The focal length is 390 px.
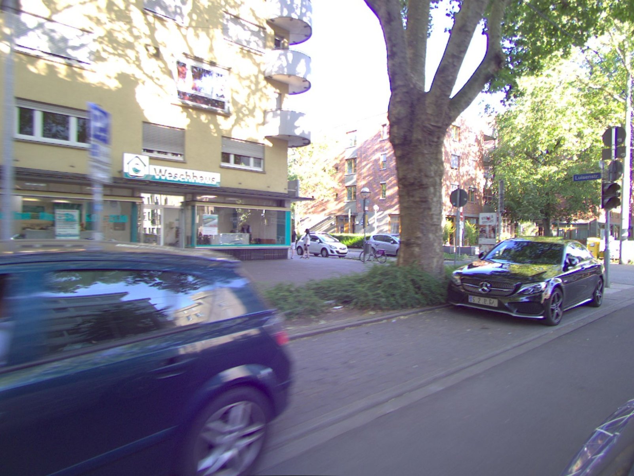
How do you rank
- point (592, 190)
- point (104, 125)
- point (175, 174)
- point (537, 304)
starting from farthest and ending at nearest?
point (592, 190)
point (175, 174)
point (537, 304)
point (104, 125)

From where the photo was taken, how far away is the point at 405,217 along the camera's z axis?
8600 millimetres

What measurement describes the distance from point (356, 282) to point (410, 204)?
1.98 metres

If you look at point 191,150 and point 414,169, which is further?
point 191,150

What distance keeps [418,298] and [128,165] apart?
438 inches

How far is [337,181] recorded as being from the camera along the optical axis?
41.4m

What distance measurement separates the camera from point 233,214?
23050 millimetres

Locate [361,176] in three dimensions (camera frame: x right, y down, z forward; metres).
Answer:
(4.83, -6.51, 43.64)

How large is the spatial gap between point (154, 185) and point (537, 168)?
42640mm

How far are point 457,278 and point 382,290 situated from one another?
1.42 metres

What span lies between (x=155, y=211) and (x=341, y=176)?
29520mm

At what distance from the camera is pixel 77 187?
1591cm

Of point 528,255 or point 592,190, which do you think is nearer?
point 528,255

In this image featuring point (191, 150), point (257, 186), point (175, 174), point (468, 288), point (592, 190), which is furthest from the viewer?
point (592, 190)

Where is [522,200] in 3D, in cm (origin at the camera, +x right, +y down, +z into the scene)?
(2237, -398, 4443)

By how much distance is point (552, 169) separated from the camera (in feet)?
137

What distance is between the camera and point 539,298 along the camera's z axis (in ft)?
22.1

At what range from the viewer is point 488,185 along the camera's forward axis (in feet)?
153

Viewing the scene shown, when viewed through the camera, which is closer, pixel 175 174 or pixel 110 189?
pixel 175 174

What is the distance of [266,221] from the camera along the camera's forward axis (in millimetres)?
20728

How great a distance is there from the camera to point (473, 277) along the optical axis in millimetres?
7541

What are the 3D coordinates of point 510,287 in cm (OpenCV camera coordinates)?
(329, 81, 694)

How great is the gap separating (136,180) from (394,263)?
992cm
